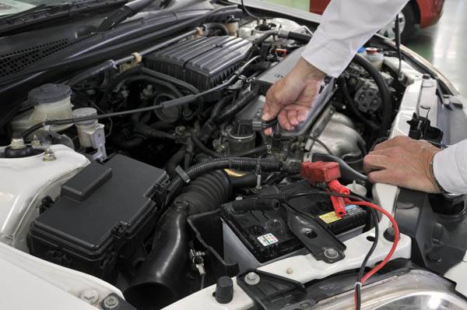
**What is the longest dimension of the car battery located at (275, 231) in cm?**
21.0

